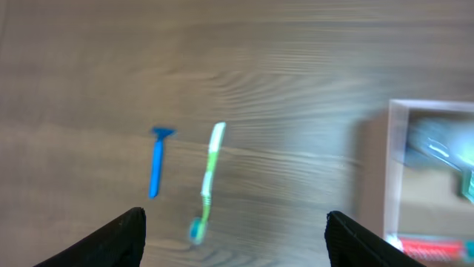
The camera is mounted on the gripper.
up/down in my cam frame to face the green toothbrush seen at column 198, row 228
Down.
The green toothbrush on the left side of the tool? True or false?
True.
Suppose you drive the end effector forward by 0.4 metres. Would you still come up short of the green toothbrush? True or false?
False.
